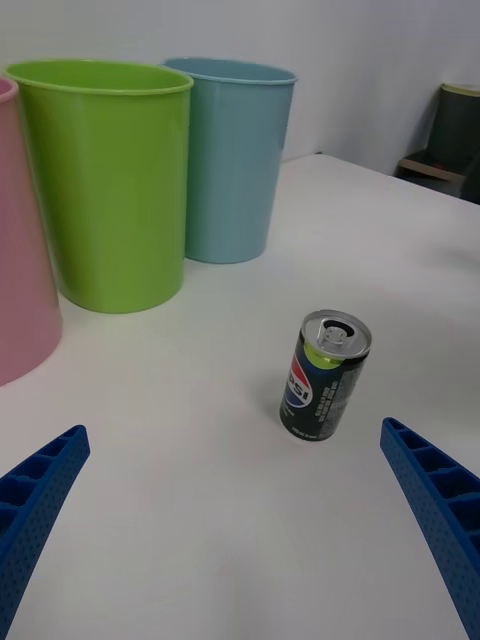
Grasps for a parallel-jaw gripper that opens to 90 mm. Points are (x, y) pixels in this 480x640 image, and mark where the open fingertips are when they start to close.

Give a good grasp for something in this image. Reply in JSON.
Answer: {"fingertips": [[282, 347], [376, 375]]}

